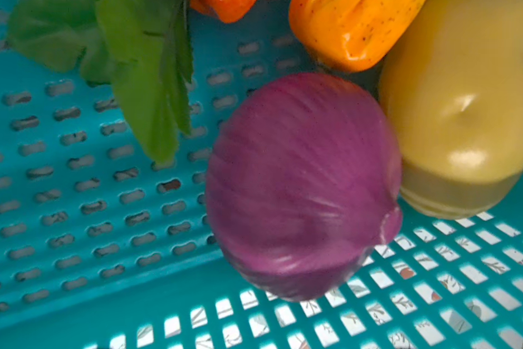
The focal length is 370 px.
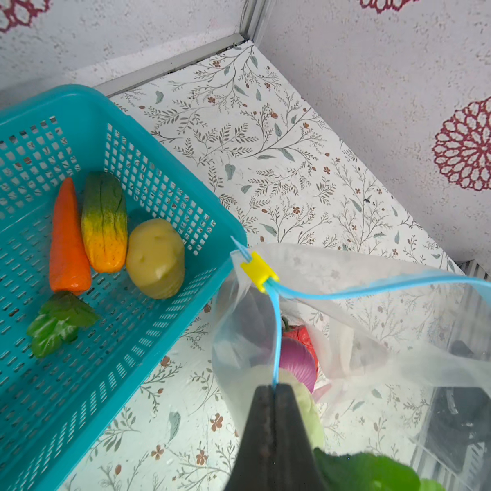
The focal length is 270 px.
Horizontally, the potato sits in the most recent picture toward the left.
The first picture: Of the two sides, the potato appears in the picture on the right.
